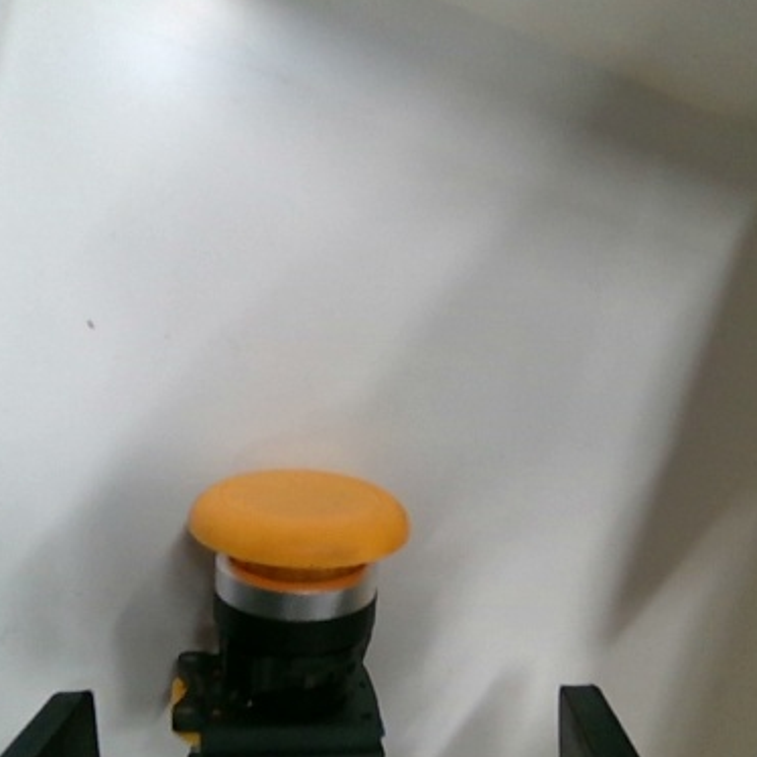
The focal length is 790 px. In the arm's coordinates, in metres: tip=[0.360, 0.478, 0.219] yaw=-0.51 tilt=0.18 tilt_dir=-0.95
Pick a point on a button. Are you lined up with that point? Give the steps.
Button: pixel (297, 686)
Going straight down, the gripper lands at: (328, 701)
Offset right in the image ≈ -0.009 m
Offset up in the image ≈ 0.026 m
Image right, in the arm's axes = (cos(yaw), sin(yaw)) = (cos(-0.51), sin(-0.51)) = (0.873, -0.488)
Image up, in the arm's axes = (-sin(yaw), cos(yaw)) = (0.488, 0.873)
Move = offset right · image right + offset up · image up = -0.009 · (0.873, -0.488) + 0.026 · (0.488, 0.873) = (0.005, 0.027) m
Target = tip + move = (0.360, 0.478) + (0.005, 0.027) = (0.365, 0.505) m
Distance to move = √(0.005² + 0.027²) = 0.027 m
Lined up (within 0.02 m)? 0.027 ≥ 0.02, so no
